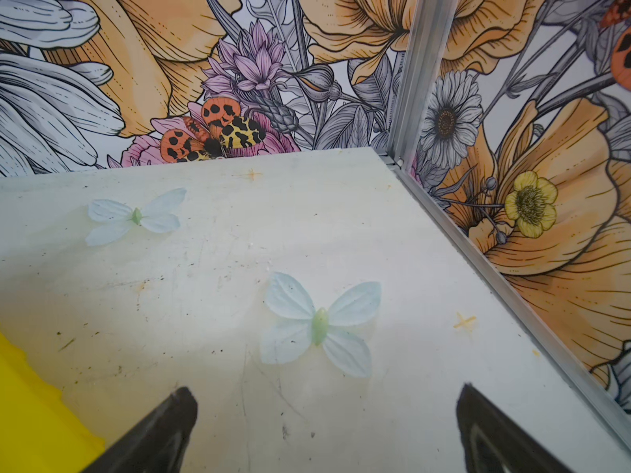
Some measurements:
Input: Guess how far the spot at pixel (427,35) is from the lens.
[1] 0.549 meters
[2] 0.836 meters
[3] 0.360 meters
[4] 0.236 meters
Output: [3] 0.360 meters
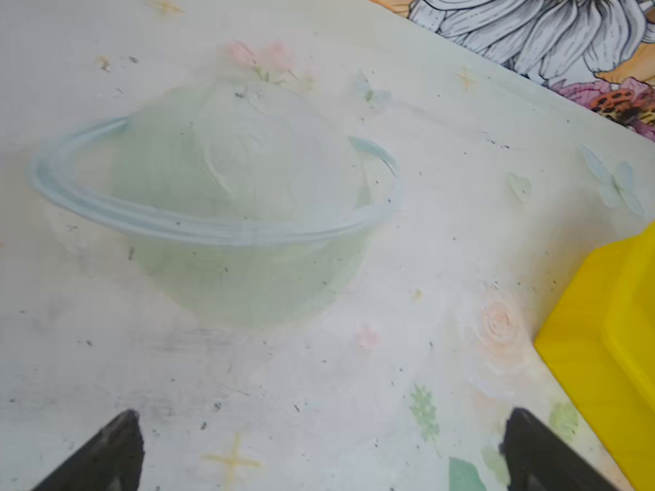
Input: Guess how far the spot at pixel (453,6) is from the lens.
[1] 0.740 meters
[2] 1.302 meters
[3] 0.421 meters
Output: [3] 0.421 meters
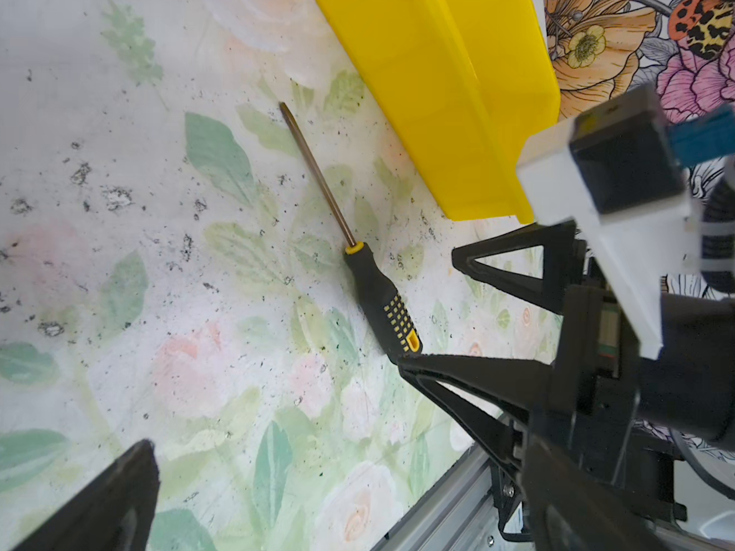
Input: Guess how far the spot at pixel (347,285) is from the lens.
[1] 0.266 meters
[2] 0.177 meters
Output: [1] 0.266 meters
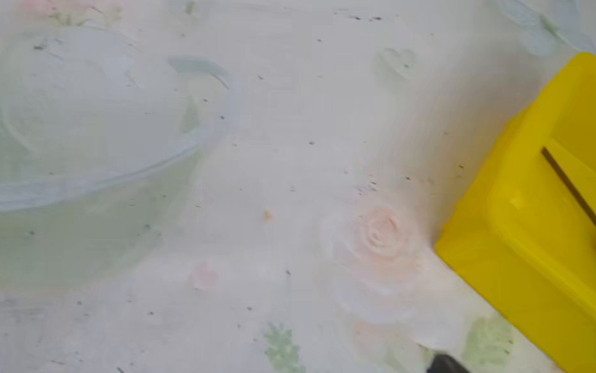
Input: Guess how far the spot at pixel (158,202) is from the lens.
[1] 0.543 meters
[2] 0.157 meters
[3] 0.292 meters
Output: [3] 0.292 meters
